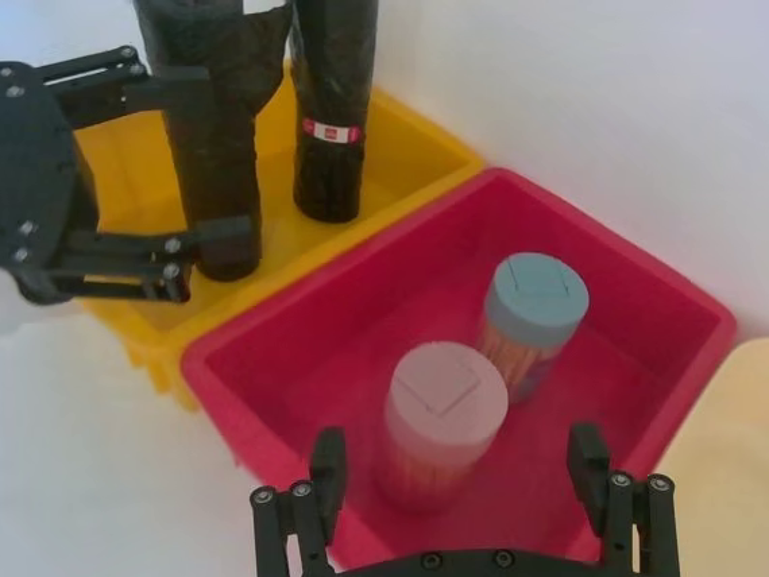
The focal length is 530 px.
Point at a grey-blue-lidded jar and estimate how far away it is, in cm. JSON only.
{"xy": [537, 299], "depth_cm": 25.6}
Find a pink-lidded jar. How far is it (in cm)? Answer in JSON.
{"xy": [445, 411], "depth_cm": 21.0}
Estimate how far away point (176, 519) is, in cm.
24.5
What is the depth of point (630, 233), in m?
0.328
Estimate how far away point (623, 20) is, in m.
0.274
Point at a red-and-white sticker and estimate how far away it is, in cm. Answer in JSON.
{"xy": [321, 131], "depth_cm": 31.7}
